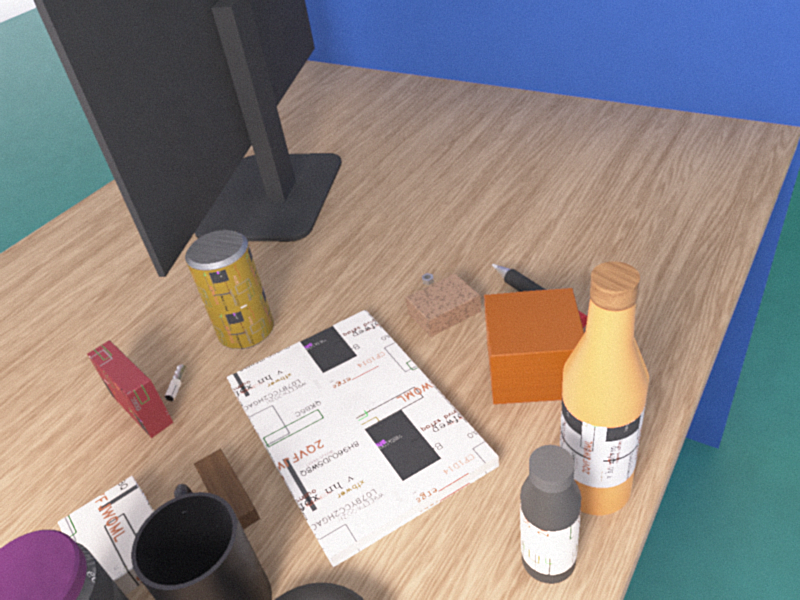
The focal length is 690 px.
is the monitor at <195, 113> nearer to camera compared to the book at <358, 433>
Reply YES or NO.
NO
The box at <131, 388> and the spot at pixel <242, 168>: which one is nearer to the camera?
The box at <131, 388>
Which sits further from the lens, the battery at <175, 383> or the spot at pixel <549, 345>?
The battery at <175, 383>
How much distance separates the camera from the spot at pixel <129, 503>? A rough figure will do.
Roughly 61 cm
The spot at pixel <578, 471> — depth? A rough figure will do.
Roughly 54 cm
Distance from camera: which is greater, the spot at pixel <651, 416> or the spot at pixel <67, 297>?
The spot at pixel <67, 297>
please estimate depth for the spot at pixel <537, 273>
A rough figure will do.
Roughly 81 cm
